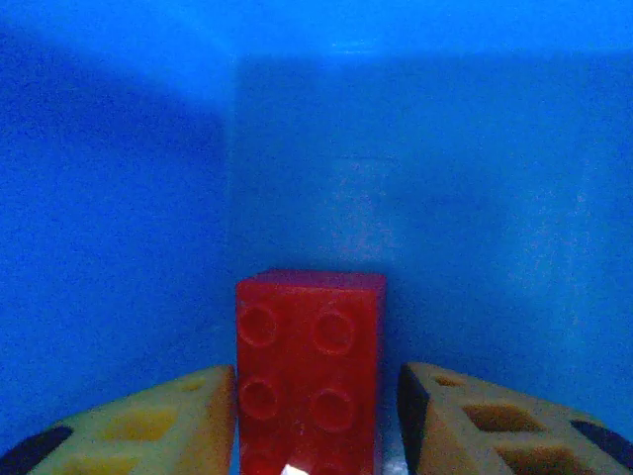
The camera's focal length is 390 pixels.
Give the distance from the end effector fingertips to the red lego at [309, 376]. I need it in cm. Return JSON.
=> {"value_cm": 1.1}
